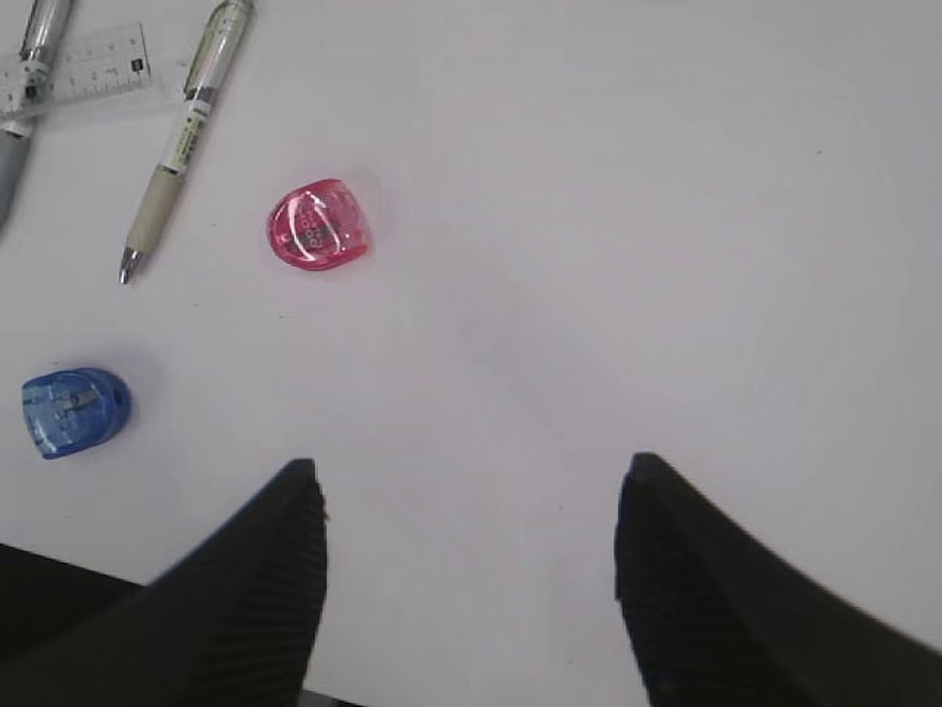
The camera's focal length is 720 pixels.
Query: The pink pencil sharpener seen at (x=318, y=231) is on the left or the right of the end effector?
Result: left
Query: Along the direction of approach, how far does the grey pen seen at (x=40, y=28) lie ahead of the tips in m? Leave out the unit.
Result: 0.252
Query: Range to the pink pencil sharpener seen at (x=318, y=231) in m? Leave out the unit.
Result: 0.317
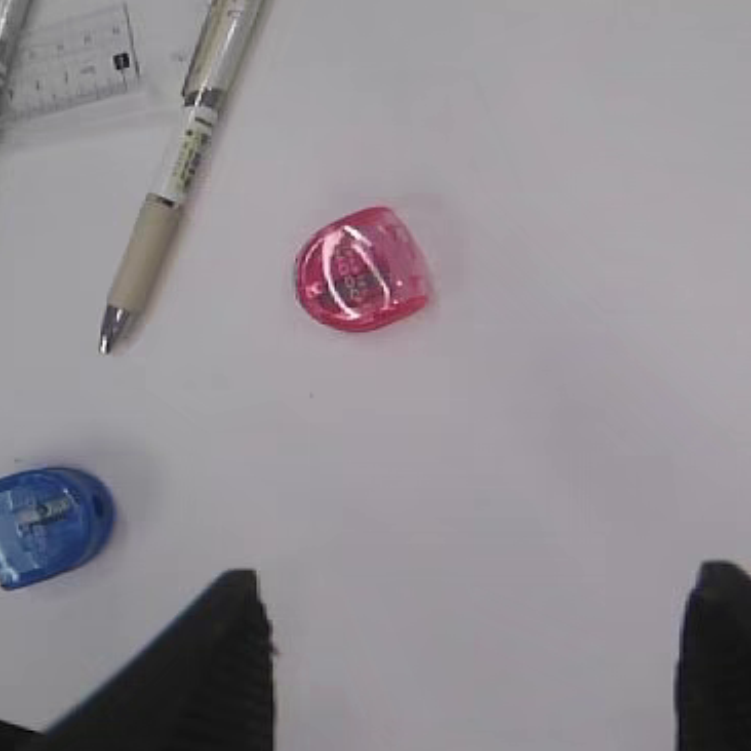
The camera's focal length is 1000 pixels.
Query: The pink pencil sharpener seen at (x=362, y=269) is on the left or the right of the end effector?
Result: left
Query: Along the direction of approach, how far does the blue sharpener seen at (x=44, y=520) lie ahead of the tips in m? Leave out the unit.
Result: 0.184
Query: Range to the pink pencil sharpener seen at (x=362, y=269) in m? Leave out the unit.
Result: 0.325
